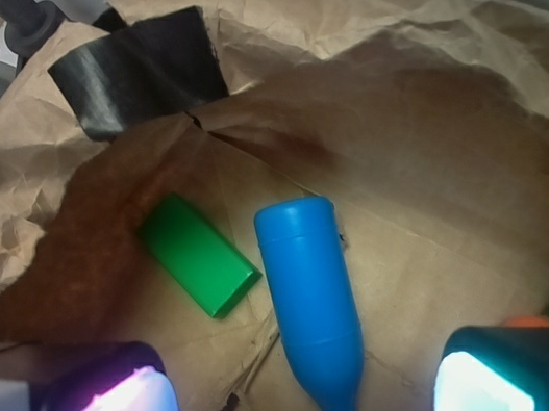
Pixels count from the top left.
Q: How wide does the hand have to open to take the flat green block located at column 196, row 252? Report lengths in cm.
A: About 3.1 centimetres.
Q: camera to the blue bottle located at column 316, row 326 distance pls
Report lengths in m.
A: About 0.130 metres.
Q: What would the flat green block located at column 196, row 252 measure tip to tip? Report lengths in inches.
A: About 2.5 inches.
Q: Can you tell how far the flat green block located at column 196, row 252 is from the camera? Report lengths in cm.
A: About 16.3 centimetres.
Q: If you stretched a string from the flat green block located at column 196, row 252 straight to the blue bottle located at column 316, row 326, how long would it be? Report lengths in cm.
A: About 6.9 centimetres.
